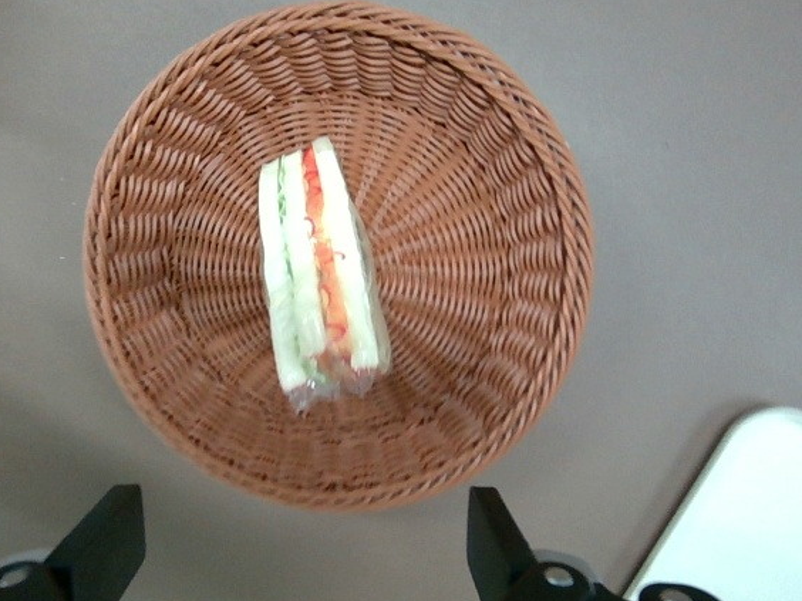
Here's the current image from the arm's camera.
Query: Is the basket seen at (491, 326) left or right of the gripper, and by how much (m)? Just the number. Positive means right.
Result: 0.105
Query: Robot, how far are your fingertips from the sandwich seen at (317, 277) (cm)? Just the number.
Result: 12.7
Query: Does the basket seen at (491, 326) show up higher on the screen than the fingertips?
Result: yes
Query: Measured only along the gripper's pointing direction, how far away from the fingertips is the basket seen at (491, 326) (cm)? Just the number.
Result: 20.0
